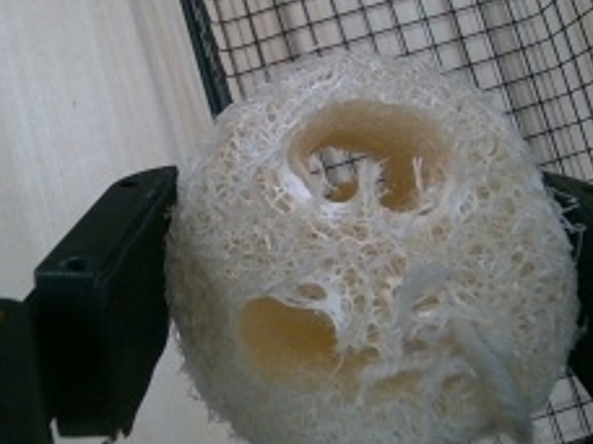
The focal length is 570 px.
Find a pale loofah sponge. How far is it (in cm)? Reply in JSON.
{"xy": [370, 294], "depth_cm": 7.4}
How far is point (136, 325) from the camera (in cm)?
7.5
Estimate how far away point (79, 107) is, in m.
0.259
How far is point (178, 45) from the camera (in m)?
0.261
